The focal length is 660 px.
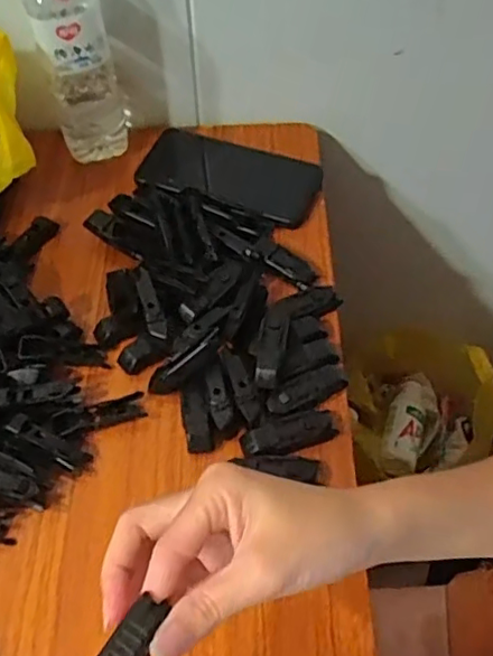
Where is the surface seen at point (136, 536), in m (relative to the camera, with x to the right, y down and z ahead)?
(-0.050, 0.094, 0.298)

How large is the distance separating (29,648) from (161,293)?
0.256 metres

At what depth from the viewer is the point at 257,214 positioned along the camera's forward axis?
0.579 m

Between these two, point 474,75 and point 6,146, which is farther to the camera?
point 474,75

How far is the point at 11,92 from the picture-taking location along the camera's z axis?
1.748 feet

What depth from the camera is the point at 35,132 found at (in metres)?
0.635

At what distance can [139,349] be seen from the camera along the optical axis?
516 mm

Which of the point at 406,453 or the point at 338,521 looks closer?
the point at 338,521

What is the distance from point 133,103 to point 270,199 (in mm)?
173

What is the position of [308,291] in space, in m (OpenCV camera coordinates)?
(0.049, -0.029, 0.529)

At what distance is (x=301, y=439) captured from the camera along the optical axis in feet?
1.491

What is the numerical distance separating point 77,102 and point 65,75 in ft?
0.101

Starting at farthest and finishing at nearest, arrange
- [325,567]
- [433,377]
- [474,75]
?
[433,377] → [474,75] → [325,567]

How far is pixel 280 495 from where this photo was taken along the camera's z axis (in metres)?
0.294

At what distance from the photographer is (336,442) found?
0.462 m

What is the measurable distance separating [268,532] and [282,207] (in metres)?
0.427

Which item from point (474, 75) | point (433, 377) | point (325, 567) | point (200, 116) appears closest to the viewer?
point (325, 567)

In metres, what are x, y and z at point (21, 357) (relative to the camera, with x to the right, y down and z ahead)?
(-0.167, 0.022, 0.485)

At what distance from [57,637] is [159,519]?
15.4cm

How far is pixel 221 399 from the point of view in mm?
463

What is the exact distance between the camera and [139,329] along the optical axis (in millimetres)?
510

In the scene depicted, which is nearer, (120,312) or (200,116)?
(120,312)

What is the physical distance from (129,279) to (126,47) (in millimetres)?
247
